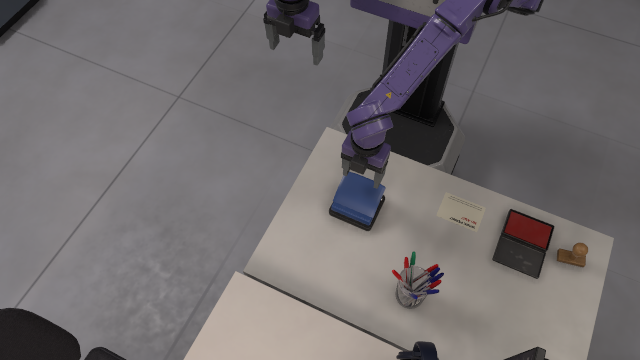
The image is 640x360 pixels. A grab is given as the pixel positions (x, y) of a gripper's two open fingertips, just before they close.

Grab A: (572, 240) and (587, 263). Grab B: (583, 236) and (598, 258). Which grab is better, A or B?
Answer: A

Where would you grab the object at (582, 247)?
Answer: [[565, 245], [589, 258]]

